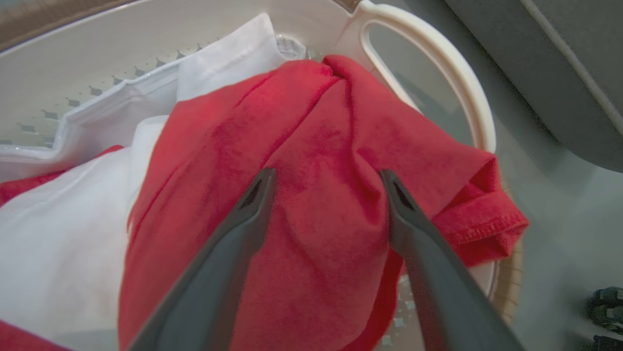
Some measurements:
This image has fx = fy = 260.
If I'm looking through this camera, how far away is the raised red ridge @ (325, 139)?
10.5 cm
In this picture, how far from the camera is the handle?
11.7 cm
